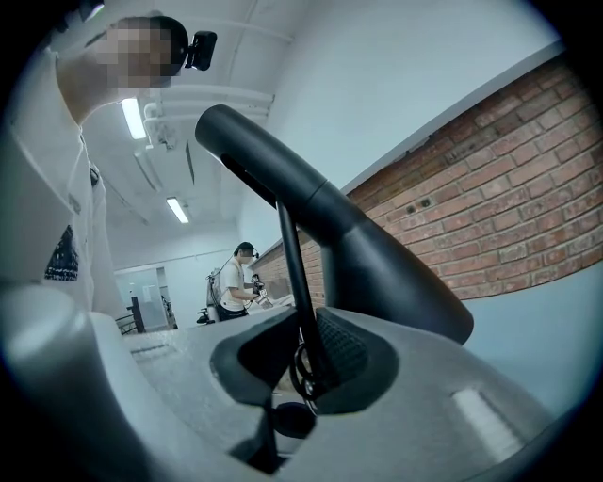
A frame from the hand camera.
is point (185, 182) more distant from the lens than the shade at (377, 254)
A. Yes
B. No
A

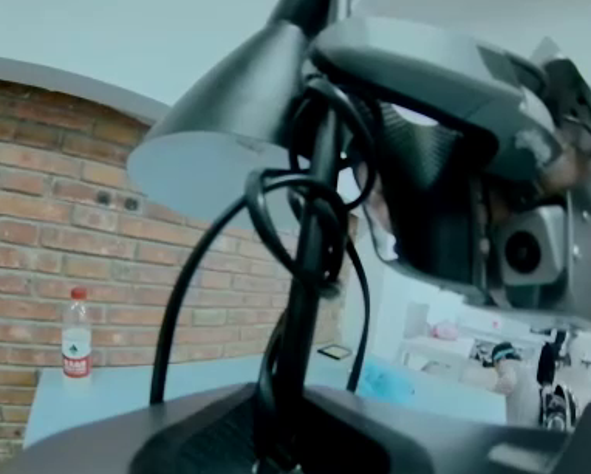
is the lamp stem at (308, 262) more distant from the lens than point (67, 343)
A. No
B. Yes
A

